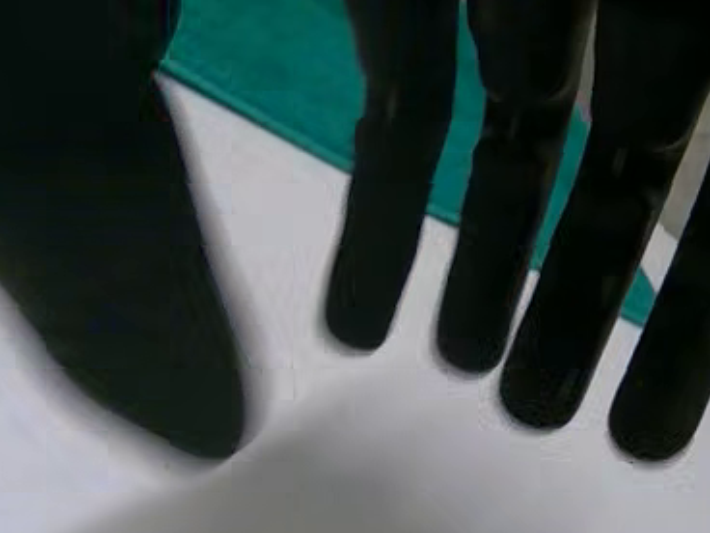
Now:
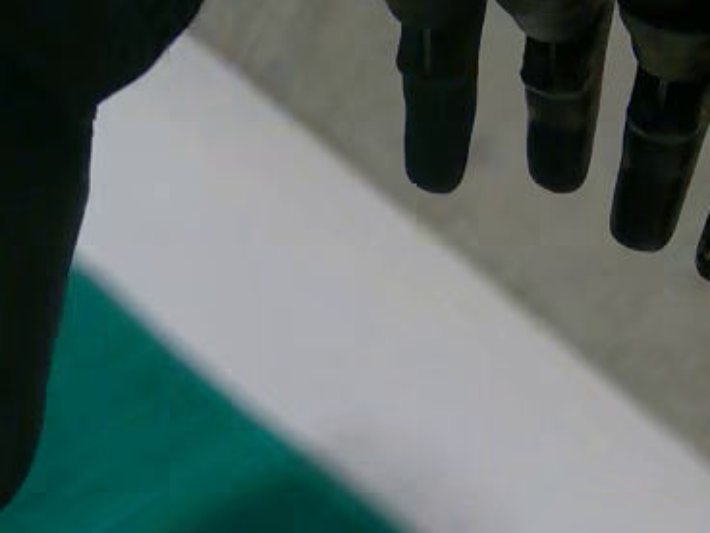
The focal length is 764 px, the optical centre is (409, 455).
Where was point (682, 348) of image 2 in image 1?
out of view
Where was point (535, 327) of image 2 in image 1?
out of view
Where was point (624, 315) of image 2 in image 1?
out of view
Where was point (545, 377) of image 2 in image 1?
out of view
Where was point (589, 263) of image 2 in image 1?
out of view
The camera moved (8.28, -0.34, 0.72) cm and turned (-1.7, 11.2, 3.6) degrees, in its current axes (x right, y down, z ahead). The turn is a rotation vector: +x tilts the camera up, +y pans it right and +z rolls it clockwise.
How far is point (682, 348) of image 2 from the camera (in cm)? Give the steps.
Match in image 1: out of view, so can't triangulate
Depth: about 59.5 cm
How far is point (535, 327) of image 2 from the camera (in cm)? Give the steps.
Match in image 1: out of view, so can't triangulate
Depth: about 61.5 cm
